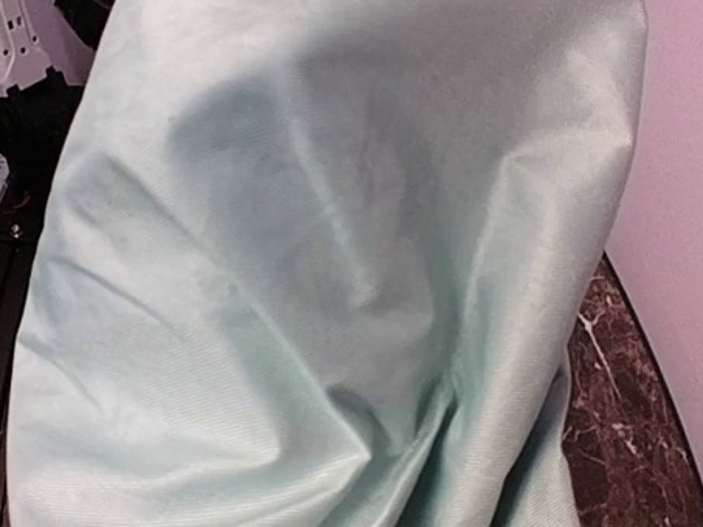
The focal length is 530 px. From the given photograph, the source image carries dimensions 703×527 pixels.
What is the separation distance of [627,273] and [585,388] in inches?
9.22

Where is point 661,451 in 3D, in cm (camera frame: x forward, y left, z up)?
(51.8, -36.1, -21.3)

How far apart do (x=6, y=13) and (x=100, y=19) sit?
200mm

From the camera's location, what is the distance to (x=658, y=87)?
24.84 inches

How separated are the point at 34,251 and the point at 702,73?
81.9 centimetres

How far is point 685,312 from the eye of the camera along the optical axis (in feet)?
1.936

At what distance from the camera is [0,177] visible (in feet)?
1.763

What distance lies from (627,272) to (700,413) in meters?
0.231

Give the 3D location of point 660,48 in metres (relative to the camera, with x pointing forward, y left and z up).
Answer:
(0.620, -0.438, 0.293)

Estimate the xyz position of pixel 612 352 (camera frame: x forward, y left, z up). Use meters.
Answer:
(0.595, -0.321, -0.108)

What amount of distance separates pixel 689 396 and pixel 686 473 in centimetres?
10.4

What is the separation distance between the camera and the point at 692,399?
22.16 inches

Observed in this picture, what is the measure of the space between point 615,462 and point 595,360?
127mm

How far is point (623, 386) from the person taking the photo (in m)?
0.565

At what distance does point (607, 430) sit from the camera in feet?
1.712

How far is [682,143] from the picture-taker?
1.965 ft

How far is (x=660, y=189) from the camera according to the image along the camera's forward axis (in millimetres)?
638

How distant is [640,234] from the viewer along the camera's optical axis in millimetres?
676
